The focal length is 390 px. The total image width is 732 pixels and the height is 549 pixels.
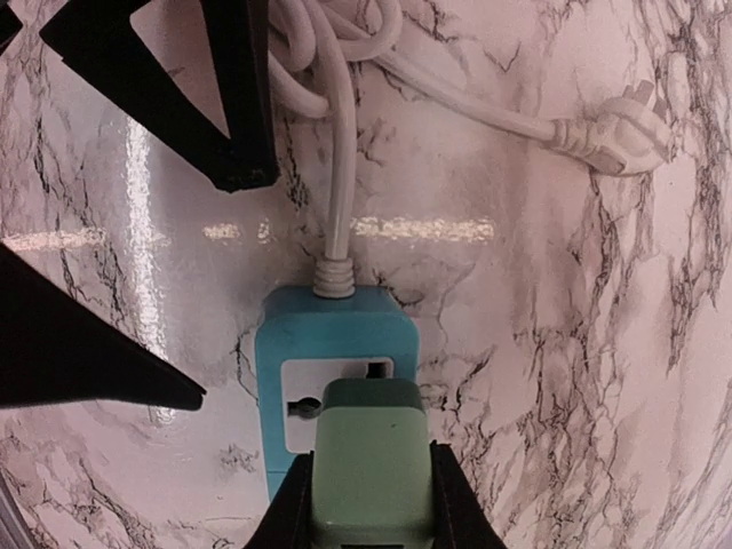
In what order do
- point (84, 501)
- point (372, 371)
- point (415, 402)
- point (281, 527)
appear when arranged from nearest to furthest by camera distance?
point (281, 527) → point (415, 402) → point (372, 371) → point (84, 501)

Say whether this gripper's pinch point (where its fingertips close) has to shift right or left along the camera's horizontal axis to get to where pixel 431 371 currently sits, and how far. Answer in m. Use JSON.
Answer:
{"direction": "right", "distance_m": 0.029}

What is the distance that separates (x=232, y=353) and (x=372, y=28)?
13.0 cm

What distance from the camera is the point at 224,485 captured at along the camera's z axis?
0.493ft

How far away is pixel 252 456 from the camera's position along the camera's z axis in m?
0.149

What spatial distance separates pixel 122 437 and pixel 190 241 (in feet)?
0.305

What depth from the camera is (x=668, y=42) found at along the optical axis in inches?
5.55

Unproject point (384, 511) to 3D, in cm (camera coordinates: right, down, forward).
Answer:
(0.5, 4.5, 6.6)

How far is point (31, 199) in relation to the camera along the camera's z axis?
11.7cm

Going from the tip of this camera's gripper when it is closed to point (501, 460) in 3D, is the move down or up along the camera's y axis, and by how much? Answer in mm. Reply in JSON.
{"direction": "down", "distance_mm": 39}

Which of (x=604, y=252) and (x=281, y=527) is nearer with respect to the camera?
(x=281, y=527)

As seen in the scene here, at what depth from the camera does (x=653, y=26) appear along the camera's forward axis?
13.8 cm

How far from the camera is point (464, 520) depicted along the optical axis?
6.1cm

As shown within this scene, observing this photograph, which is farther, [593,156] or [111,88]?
[593,156]

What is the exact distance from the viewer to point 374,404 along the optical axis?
0.301ft

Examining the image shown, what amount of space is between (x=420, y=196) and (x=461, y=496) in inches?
3.97

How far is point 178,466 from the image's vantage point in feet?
0.478

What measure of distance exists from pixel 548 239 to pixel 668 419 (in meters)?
0.167

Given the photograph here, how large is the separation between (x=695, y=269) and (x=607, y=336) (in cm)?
7.9

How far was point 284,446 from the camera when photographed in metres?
0.115

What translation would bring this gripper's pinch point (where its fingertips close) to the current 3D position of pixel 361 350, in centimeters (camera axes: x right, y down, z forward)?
(0.0, -2.9, 1.9)

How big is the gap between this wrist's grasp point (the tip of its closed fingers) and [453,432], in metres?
0.080

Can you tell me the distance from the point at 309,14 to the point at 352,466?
0.119m

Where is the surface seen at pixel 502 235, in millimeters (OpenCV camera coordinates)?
(56, -14, 146)

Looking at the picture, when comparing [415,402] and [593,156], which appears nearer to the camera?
[415,402]

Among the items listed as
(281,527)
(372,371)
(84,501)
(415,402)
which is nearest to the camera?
(281,527)

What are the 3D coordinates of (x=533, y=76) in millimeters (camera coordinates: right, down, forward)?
(71, -79, 136)
